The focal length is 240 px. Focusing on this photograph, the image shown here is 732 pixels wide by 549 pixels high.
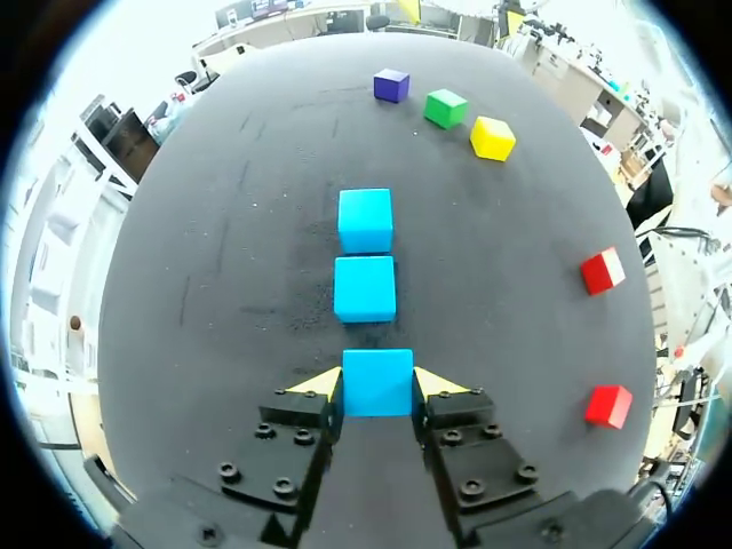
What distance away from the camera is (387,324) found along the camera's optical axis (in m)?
0.14

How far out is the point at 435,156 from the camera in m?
0.19

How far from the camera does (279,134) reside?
201 millimetres

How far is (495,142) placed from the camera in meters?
0.17

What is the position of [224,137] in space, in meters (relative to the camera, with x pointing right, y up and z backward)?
(-0.182, 0.169, -0.207)

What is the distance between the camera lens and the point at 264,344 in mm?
139

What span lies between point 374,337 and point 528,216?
0.527 ft

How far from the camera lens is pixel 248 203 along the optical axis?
0.568ft

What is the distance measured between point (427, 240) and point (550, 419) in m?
0.17

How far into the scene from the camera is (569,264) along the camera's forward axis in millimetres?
158

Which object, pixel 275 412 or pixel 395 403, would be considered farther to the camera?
pixel 395 403

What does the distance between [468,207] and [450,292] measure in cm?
7.1

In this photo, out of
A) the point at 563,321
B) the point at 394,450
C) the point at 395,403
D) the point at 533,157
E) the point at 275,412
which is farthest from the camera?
the point at 533,157

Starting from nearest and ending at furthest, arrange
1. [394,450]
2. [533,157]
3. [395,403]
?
1. [395,403]
2. [394,450]
3. [533,157]

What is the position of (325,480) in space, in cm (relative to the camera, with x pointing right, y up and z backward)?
(-3.3, -12.8, -11.1)

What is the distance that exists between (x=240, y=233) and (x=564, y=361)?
0.27m

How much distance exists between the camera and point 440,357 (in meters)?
0.14

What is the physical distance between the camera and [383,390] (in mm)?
98

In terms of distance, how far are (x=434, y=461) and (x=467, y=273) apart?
0.12 meters

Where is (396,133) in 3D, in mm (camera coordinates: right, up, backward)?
(18, 139, -198)

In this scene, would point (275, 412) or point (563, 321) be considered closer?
point (275, 412)

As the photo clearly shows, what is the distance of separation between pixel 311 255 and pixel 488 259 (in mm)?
124

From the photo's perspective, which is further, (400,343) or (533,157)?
(533,157)
